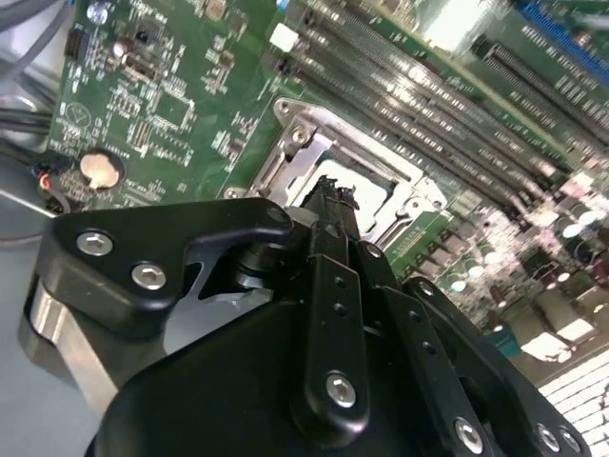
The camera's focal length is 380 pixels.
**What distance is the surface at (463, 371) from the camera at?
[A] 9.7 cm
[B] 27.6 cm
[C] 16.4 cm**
[A]

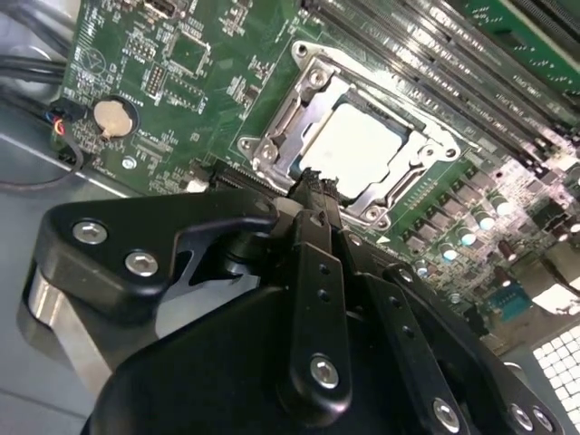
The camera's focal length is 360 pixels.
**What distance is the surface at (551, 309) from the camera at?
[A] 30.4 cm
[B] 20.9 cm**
[B]

